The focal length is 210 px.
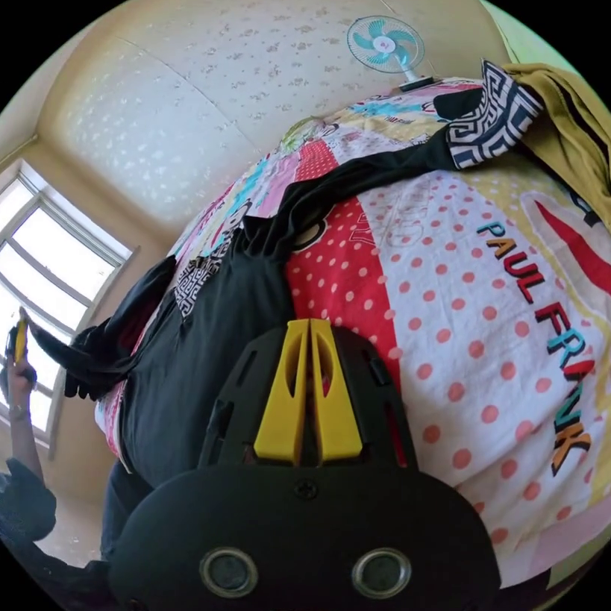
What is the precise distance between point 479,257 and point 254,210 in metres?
0.460

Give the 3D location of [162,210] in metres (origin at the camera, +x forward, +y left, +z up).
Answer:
(1.340, 1.115, 0.775)

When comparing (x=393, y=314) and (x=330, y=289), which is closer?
(x=393, y=314)

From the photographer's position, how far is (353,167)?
0.742 feet

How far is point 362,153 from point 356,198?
0.155 m

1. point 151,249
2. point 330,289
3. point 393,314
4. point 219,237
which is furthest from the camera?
point 151,249

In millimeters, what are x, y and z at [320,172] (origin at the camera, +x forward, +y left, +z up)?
(336, -26, 238)

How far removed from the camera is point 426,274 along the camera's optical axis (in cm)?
10.9

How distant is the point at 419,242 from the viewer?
0.416 ft

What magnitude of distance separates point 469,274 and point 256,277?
0.590 ft

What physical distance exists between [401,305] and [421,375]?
0.135 ft

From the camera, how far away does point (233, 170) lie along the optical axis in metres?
1.169

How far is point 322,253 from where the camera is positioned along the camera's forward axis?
17.9cm

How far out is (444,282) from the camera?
3.91 inches

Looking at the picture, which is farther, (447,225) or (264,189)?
(264,189)

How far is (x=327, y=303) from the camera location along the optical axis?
0.139 metres

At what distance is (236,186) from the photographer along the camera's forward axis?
3.255ft

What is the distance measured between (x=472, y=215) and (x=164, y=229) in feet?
6.440

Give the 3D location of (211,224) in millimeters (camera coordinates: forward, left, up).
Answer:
(677, 331, 292)

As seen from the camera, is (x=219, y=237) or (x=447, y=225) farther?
(x=219, y=237)

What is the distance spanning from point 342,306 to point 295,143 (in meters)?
0.938

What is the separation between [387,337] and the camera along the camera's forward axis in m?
0.100

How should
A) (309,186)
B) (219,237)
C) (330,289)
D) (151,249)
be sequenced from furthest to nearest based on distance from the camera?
(151,249) → (219,237) → (309,186) → (330,289)
